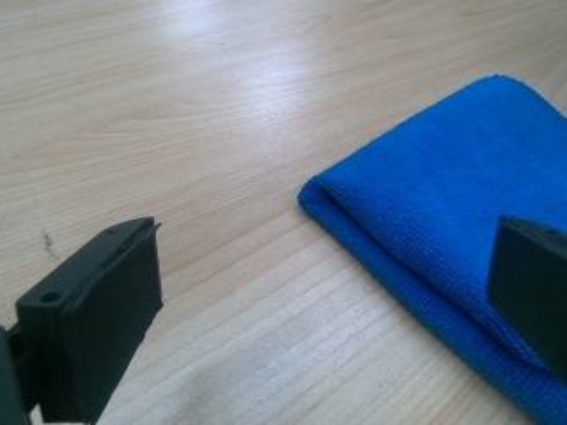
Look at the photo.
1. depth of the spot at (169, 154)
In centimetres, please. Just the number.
20.3
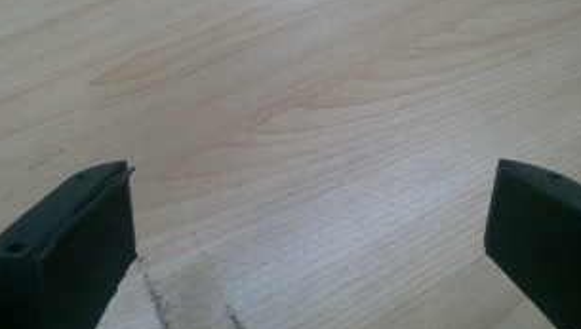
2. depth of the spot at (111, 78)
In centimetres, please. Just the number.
17.3
